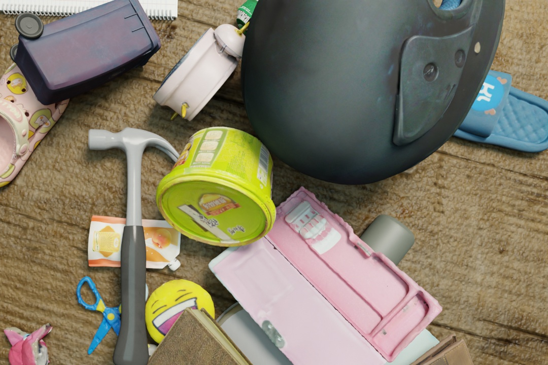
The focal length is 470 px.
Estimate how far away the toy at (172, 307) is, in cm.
62.4
